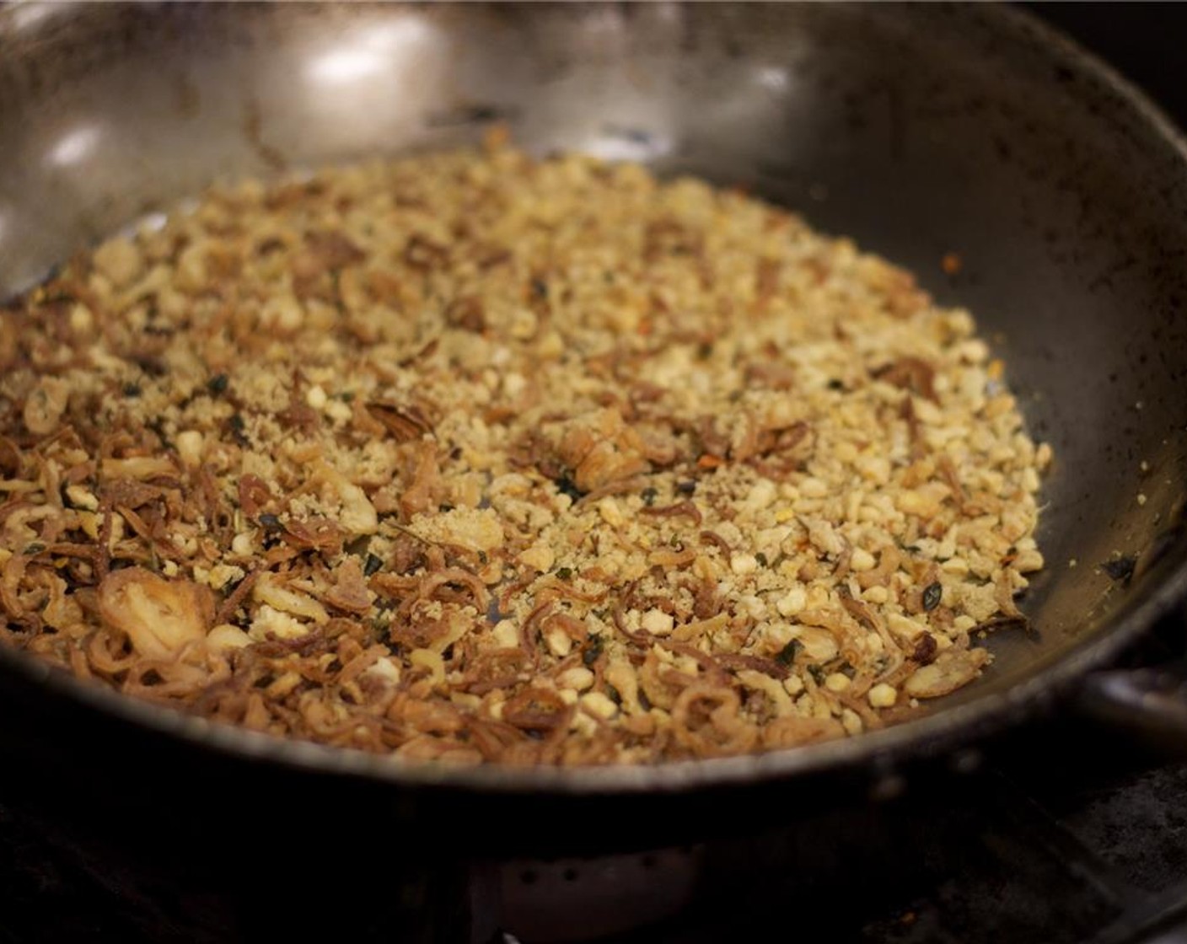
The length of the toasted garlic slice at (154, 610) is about 2.3 centimeters.
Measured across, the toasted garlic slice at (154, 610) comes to 1.6 centimeters.
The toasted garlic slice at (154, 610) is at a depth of 37.6 centimeters.
